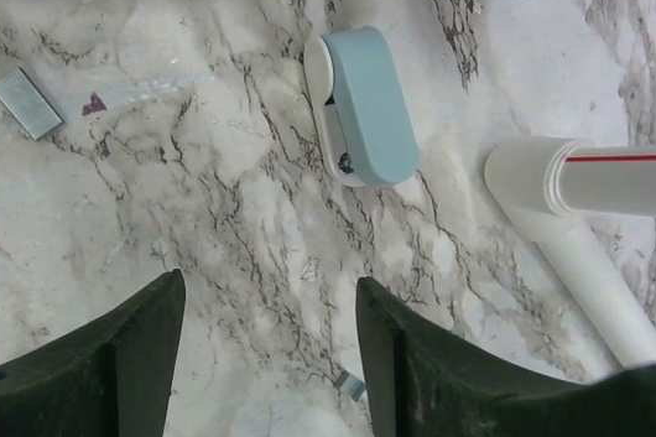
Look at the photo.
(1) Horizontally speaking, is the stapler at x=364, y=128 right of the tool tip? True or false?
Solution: True.
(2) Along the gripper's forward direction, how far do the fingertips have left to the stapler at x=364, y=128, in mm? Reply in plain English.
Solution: Measured along the approach axis, the fingertips are short of the stapler at x=364, y=128 by 64 mm.
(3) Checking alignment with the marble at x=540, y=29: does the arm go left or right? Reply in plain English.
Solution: Relative to the end effector, the marble at x=540, y=29 falls on the right.
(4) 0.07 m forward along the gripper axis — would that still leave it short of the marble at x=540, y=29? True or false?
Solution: True.
